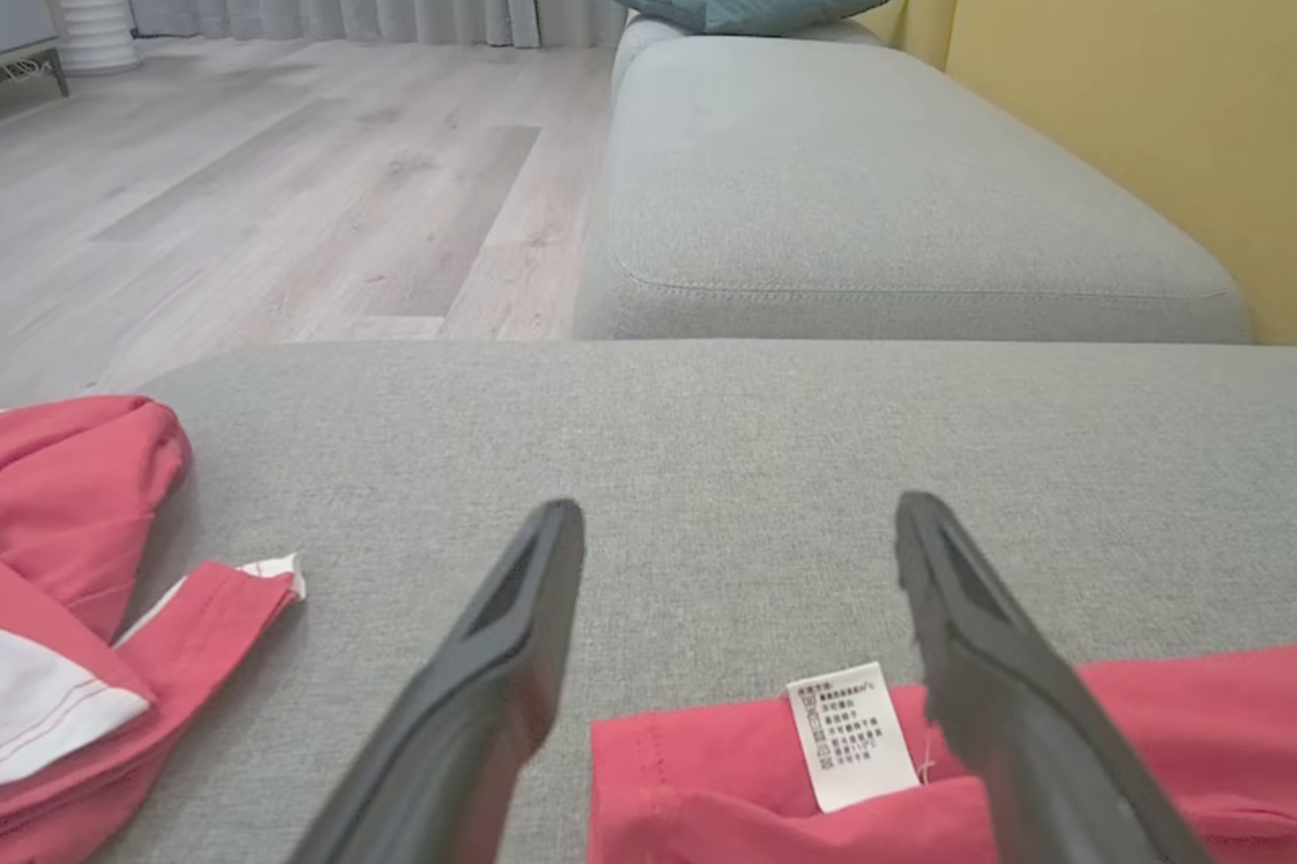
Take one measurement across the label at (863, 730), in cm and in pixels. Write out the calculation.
Physical size ≈ 2.5 cm
Endpoints: (803, 749), (898, 720)
Size in pixels = sqrt((898 - 803)^2 + (749 - 720)^2) = 99 px
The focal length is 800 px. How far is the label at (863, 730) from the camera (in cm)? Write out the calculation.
Distance from the camera = focal length * physical size / size in pixels = 800 * 2.5 / 99 = 20.2 cm
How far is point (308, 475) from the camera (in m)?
0.322
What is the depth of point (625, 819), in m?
0.167
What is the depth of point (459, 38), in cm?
334.8
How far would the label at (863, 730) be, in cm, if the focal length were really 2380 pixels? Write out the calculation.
Distance from the camera = focal length * physical size / size in pixels = 2380 * 2.5 / 99 = 60.1 cm
